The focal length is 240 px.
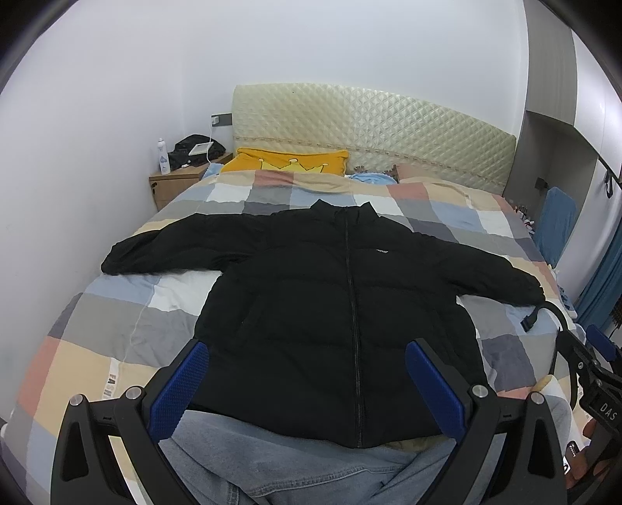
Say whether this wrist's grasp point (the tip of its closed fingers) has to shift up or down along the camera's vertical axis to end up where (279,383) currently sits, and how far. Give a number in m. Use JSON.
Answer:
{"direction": "down", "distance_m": 0.127}

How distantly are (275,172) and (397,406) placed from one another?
3.309ft

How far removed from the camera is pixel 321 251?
0.609 meters

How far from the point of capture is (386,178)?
113.6 cm

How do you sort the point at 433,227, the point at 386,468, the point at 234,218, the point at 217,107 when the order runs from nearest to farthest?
1. the point at 386,468
2. the point at 234,218
3. the point at 433,227
4. the point at 217,107

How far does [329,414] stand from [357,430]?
4.8 cm

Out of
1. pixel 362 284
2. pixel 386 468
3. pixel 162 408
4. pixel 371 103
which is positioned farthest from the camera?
pixel 371 103

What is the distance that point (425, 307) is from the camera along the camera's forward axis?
1.568ft

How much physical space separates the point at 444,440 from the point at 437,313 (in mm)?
282

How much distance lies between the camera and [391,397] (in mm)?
306

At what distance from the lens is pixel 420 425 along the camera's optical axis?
264mm

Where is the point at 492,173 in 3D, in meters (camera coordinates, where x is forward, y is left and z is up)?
(1.053, -1.138, 0.600)

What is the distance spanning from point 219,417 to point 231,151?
160.4 centimetres

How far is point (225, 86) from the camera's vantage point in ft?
3.672

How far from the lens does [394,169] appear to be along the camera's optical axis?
1.184 meters

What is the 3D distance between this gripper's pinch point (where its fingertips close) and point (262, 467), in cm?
19.5

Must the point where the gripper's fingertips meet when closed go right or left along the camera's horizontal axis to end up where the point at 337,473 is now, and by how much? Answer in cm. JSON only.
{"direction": "right", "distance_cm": 3.7}

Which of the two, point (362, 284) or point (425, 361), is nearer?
point (425, 361)

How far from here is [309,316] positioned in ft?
1.428

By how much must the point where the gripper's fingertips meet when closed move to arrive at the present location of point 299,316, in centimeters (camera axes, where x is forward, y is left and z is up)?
(30.5, 1.5, -4.9)

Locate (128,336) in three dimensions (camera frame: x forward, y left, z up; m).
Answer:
(0.405, 0.398, -0.144)

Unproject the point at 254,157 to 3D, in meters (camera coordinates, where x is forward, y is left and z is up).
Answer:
(1.141, 0.283, 0.600)

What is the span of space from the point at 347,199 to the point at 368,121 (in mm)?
566

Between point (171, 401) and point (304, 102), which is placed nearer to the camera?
point (171, 401)

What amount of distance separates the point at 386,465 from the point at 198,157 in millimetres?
1607

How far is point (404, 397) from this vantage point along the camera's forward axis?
305 mm
